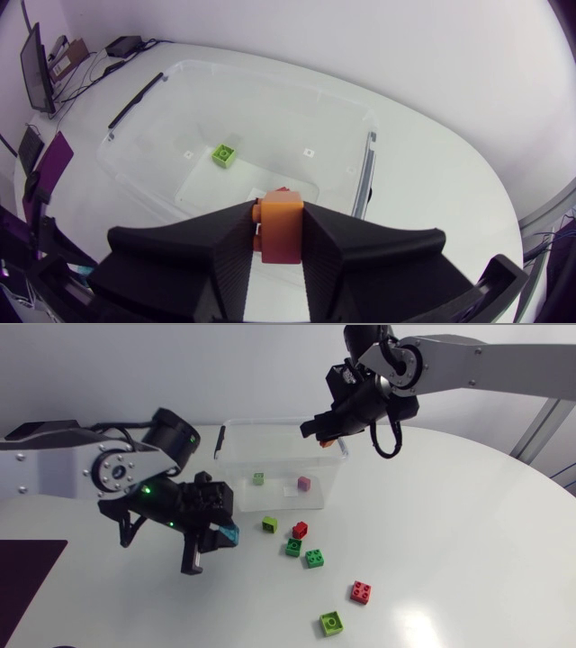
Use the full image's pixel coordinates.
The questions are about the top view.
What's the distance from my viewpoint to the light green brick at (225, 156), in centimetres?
About 35.2 centimetres.
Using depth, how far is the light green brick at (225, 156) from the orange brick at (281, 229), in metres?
0.282 metres or so.
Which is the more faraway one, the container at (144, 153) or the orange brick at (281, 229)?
The container, it's more distant.
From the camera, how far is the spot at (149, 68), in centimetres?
About 56.5 centimetres from the camera.
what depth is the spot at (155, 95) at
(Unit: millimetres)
Somewhere near 233 millimetres.
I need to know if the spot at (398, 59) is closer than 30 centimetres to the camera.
no
